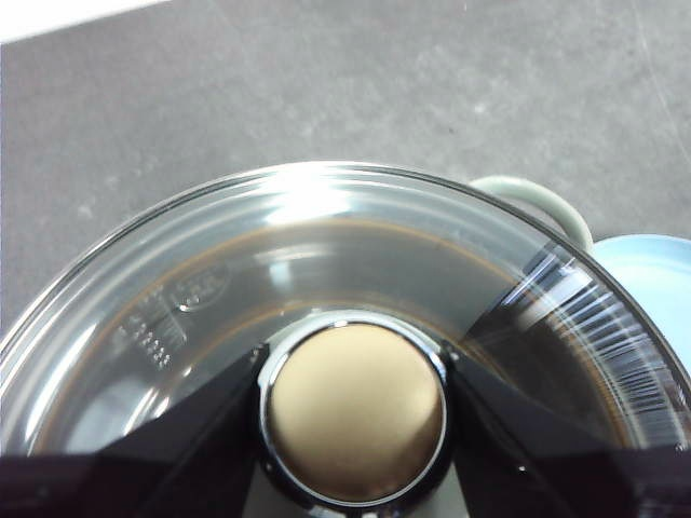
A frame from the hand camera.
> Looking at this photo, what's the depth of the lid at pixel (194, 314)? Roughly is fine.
approximately 205 mm
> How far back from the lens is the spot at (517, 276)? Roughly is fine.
approximately 202 mm
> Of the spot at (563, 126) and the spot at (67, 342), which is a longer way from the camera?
the spot at (563, 126)
